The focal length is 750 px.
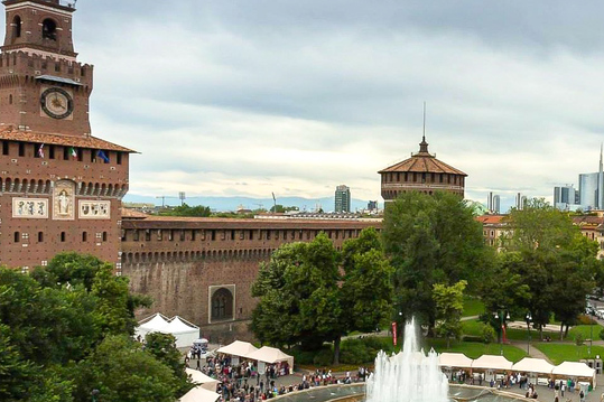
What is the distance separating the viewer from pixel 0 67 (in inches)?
2325

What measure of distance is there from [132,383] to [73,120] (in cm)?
3370

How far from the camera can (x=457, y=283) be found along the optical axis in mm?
62579

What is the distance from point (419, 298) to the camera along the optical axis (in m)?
62.4

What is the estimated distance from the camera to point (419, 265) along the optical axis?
63.8 meters

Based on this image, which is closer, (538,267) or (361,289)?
(361,289)

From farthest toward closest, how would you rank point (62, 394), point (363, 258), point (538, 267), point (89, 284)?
point (538, 267), point (363, 258), point (89, 284), point (62, 394)

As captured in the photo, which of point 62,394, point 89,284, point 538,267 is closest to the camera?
point 62,394

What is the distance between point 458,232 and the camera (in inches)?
2730

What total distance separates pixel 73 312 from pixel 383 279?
28471mm

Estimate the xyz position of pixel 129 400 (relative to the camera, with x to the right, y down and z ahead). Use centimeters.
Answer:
(-751, 870, 3271)

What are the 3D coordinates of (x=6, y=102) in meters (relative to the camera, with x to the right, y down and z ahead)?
(-22.78, -7.58, 58.71)

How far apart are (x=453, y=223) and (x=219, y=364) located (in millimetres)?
25770

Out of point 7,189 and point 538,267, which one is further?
point 538,267

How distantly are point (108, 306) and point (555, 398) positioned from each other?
28024 millimetres

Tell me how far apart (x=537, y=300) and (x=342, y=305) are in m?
21.0

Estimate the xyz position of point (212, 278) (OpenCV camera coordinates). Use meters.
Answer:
(-8.45, 7.31, 70.95)

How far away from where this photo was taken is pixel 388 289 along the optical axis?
58244mm

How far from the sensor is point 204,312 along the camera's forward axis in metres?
70.4

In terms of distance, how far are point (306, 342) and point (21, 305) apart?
30664 millimetres

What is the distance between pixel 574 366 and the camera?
50.8 meters

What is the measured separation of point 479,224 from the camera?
7111 cm

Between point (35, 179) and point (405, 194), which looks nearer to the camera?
point (35, 179)
